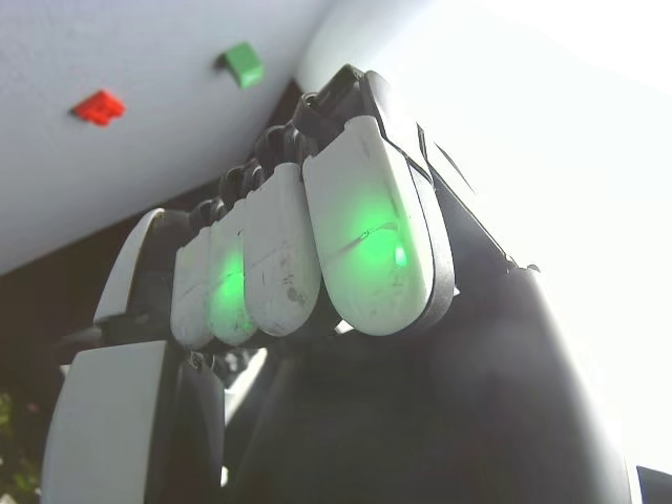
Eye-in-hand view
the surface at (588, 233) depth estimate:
0.51m
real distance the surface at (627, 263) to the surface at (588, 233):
0.07m
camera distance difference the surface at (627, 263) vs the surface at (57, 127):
0.20m
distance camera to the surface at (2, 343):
0.52m
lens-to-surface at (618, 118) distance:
0.43m
